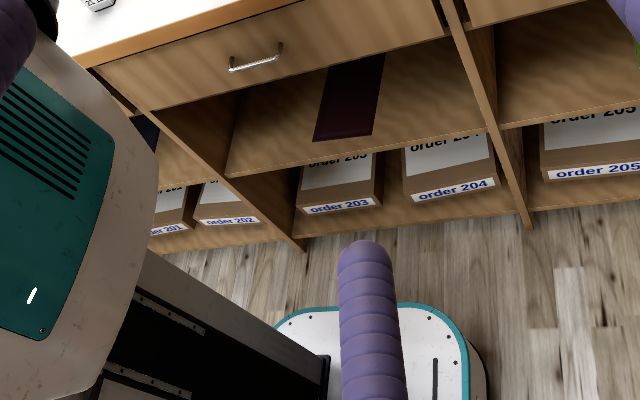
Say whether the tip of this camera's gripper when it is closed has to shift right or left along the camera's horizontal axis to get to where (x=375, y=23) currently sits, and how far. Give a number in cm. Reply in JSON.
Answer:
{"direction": "right", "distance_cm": 9.2}

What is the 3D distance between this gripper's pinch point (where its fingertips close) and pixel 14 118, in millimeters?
367

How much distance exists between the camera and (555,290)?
54.07 inches

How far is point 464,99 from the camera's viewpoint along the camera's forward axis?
120.2 centimetres

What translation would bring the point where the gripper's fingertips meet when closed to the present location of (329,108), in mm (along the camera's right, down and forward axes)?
(26, -187, 1228)

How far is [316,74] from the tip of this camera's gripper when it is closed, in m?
1.343

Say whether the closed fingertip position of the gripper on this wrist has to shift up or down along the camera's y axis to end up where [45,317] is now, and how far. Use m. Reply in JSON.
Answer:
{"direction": "down", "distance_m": 0.119}

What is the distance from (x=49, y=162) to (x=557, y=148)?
120.2 centimetres

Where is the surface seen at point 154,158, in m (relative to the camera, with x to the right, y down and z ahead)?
(-0.167, -0.042, 0.580)

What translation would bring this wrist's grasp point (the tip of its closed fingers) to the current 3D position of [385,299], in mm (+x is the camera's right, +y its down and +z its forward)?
(22, 58, 23)

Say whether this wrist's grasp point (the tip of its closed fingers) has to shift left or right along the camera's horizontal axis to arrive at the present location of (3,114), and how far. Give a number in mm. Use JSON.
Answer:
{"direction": "left", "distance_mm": 227}

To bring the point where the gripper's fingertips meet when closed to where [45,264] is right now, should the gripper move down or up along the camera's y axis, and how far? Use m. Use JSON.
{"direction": "down", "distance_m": 0.079}

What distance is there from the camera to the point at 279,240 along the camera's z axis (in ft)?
5.643

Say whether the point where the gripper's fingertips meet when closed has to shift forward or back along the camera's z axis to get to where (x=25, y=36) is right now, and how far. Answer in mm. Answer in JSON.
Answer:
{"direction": "back", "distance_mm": 21}

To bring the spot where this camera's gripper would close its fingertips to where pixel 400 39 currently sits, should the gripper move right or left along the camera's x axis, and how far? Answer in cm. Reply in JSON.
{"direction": "right", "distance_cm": 13.5}

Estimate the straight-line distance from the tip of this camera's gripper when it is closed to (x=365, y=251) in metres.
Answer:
0.059

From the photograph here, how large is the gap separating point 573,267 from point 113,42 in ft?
3.701

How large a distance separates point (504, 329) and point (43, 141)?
119.7cm

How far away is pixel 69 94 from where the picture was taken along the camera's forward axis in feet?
1.615

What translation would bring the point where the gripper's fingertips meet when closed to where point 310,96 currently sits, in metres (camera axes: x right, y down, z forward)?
(-0.020, -0.225, 1.282)
